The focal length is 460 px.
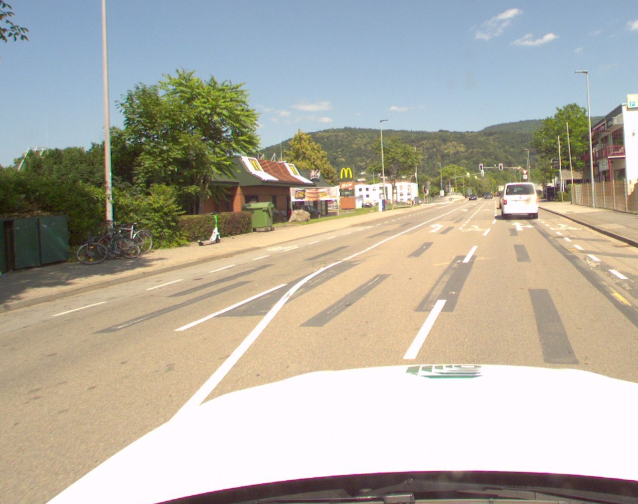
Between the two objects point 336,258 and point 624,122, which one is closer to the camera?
point 336,258

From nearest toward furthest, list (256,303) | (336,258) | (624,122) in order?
(256,303) < (336,258) < (624,122)

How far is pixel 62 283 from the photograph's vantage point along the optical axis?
11.6 metres

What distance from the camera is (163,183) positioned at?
20.1 metres

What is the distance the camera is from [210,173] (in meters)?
21.1

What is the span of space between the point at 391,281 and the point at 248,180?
30.1 m

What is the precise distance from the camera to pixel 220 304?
784 cm

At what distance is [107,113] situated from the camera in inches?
599

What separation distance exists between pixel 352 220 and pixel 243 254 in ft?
48.5

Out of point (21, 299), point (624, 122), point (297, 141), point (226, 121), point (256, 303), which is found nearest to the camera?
point (256, 303)

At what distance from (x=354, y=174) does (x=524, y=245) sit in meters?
34.0

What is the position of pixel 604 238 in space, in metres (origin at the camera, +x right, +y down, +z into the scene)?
(8.36, -0.27, 12.20)

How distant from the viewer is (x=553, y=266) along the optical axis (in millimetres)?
8447

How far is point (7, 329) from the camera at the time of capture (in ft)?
26.7

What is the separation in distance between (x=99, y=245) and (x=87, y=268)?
1169 mm

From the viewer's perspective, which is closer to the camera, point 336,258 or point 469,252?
point 469,252

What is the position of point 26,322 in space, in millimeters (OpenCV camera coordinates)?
(-4154, 950, 8452)

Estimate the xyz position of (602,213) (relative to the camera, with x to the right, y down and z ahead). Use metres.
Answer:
(13.67, -1.66, 19.91)

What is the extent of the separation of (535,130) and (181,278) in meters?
47.7

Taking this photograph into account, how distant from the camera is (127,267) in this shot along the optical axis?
13.6 metres

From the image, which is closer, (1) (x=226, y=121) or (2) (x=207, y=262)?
(2) (x=207, y=262)

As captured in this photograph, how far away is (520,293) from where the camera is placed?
6.33 metres

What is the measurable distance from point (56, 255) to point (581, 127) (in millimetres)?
48025
